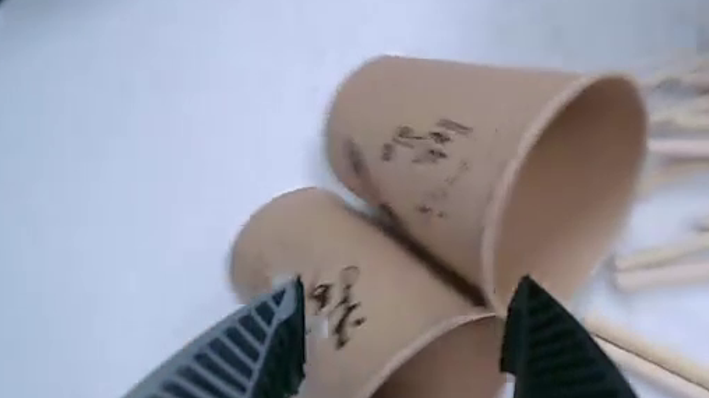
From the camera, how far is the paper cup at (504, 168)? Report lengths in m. 0.149
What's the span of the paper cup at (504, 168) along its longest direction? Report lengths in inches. 3.7
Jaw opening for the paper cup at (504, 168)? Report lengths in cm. 6.1
